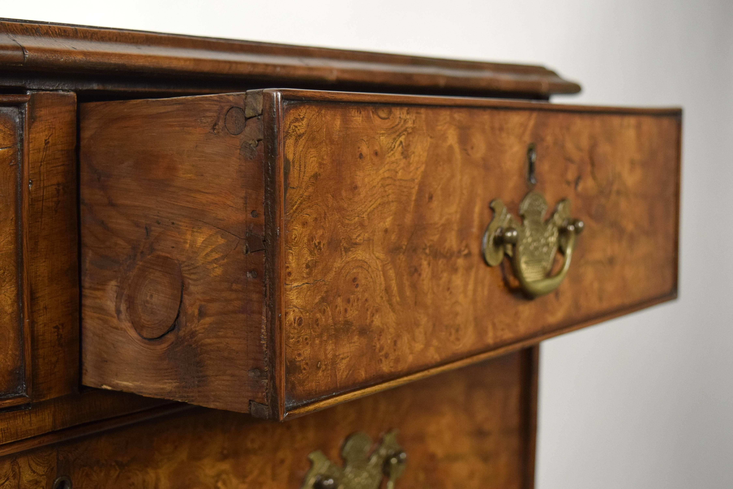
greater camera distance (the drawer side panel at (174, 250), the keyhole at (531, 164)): the keyhole
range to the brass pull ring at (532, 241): 0.873m
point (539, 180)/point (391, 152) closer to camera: point (391, 152)
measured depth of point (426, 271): 0.784m
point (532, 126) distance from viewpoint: 0.863m
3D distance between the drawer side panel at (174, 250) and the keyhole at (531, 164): 0.277m
